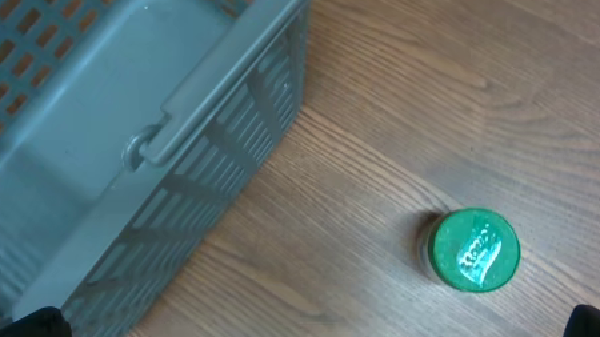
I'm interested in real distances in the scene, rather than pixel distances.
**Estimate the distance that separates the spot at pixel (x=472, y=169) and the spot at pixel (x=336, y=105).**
15.0 cm

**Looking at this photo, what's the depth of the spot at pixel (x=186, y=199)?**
28.4 cm

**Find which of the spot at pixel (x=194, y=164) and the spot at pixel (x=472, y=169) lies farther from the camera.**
the spot at pixel (x=472, y=169)

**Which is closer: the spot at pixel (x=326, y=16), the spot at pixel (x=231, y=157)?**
the spot at pixel (x=231, y=157)

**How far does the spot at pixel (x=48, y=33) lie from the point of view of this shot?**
41.4 cm

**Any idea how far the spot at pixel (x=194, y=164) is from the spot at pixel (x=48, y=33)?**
27.1 cm

